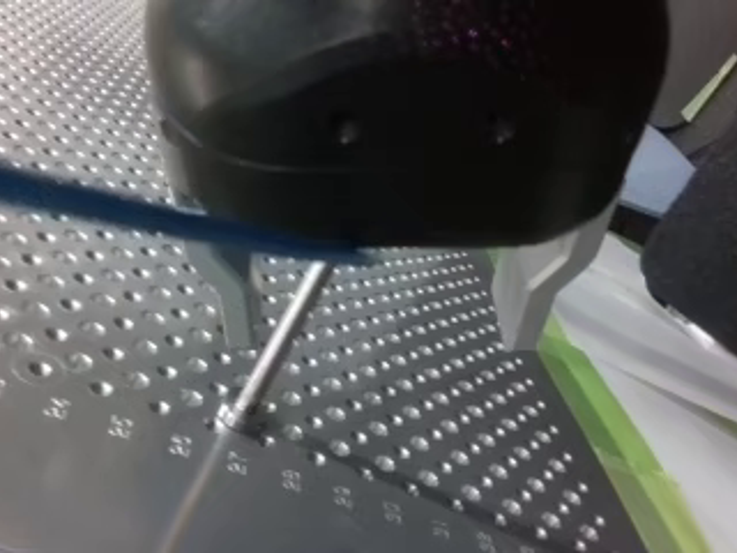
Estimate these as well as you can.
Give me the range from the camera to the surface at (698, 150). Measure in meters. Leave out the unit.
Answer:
1.258
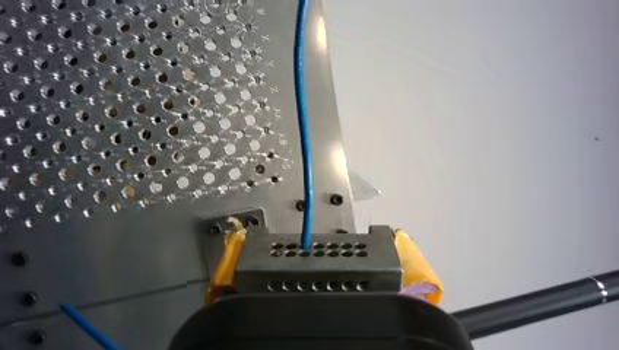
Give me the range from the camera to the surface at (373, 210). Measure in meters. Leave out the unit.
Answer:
0.400
